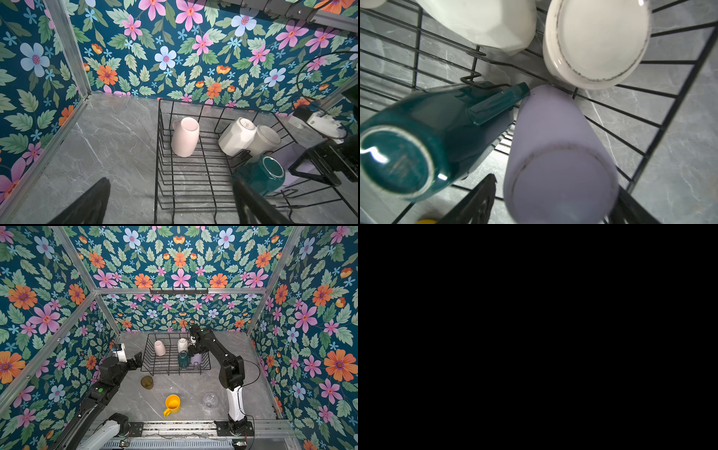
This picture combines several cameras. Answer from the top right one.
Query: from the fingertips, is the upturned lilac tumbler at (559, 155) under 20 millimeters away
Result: No.
